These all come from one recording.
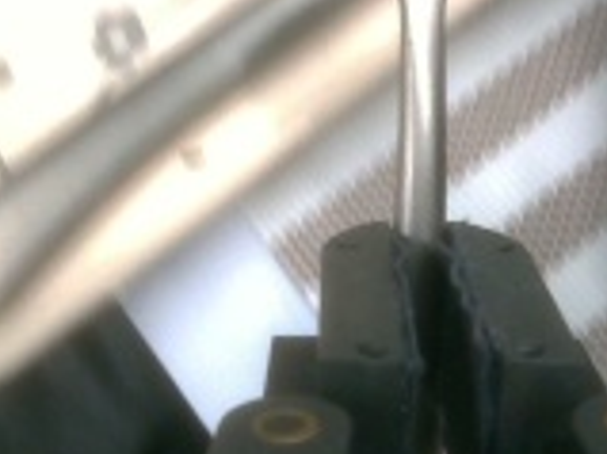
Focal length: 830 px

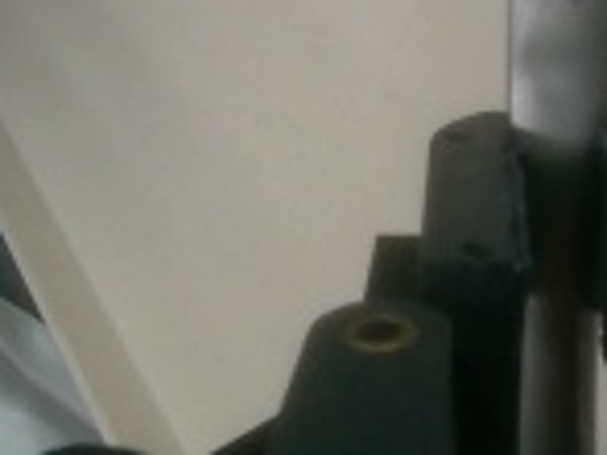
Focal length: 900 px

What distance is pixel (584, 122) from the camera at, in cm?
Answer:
8.1 centimeters
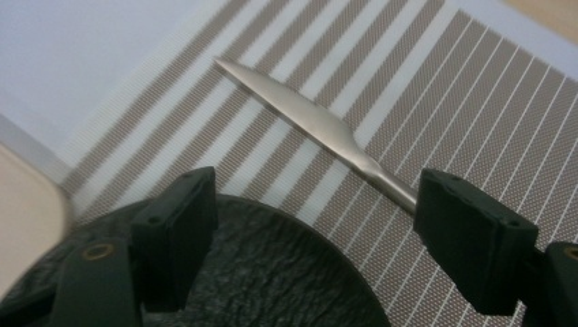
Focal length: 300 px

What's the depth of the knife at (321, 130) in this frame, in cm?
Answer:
19.1 centimeters
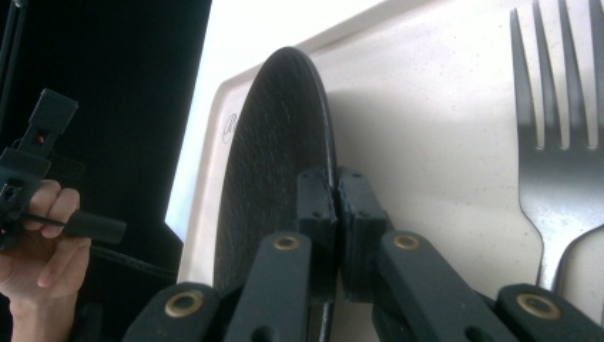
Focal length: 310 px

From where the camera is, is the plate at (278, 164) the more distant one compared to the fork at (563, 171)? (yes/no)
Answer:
Yes
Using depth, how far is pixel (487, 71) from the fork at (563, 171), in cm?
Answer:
4.4 centimeters
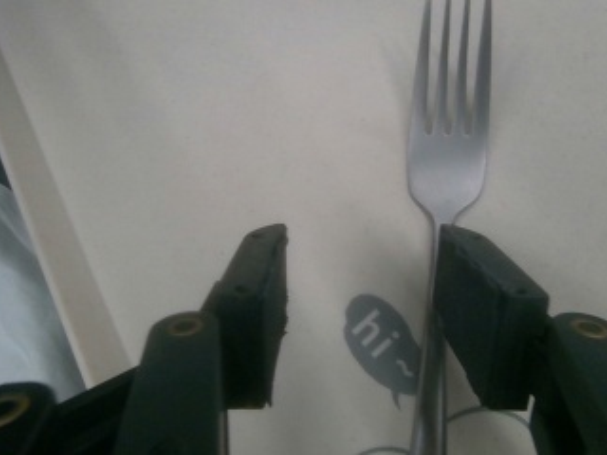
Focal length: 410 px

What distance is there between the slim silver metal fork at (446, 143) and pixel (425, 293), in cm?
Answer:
4.7 centimeters
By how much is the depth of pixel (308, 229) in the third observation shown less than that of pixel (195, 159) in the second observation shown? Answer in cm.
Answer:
9.1 centimeters
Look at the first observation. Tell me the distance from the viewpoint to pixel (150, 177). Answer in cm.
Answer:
15.0 centimeters
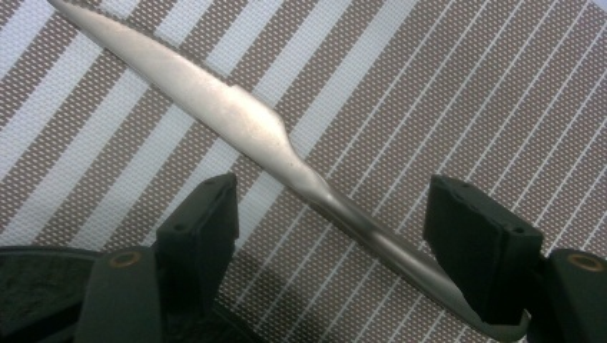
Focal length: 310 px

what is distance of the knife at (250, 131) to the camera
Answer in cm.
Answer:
12.8 centimeters
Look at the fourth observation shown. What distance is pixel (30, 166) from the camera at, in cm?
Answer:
19.5 centimeters
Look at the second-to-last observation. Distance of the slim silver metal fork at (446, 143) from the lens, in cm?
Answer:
12.8 centimeters
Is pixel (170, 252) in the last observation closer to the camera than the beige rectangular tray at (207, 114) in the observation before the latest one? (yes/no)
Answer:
Yes
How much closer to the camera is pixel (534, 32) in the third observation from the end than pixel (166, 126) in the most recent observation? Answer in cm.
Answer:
2.5 centimeters
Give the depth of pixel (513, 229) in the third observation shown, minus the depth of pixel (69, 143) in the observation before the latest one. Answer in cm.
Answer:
-10.7 centimeters
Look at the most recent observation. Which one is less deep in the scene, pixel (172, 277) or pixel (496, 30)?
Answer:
Pixel (172, 277)
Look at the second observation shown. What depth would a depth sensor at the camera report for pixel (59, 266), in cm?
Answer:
25.7 centimeters
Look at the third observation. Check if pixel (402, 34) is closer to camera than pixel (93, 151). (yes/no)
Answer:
No
